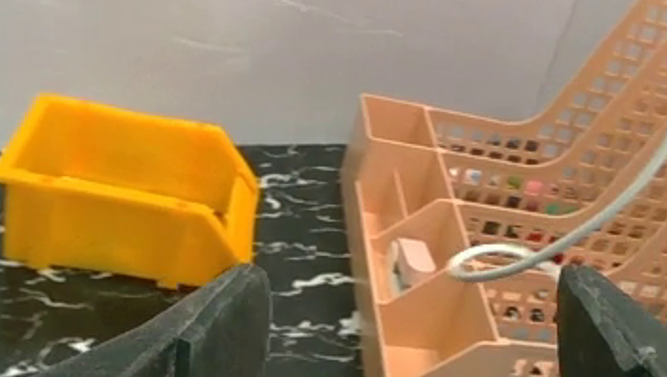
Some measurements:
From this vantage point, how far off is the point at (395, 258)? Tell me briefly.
The range from the camera to the point at (395, 258) is 25.4 inches.
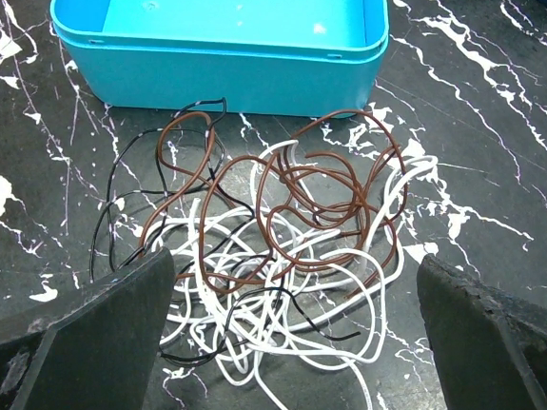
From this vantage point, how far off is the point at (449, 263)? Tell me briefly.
The range from the camera to the point at (449, 263) is 9.1 inches.
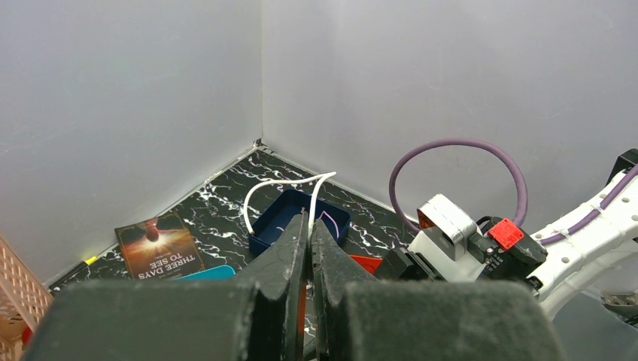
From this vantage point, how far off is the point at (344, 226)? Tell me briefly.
The range from the camera to the point at (344, 226) is 31.7 inches.
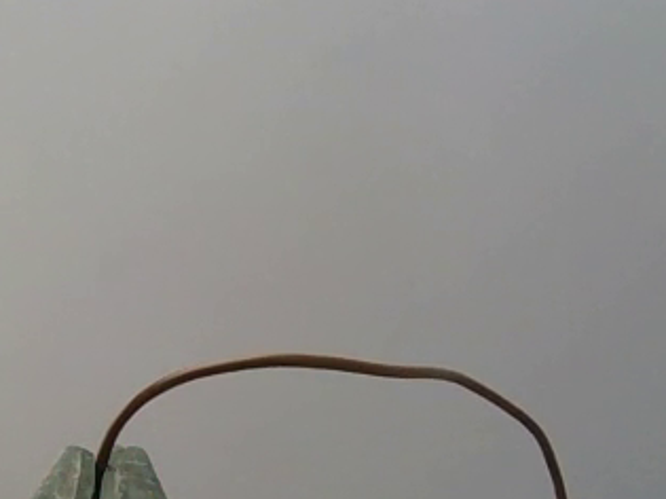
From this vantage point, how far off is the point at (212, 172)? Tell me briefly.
The range from the camera to the point at (212, 172) is 30.5 inches.
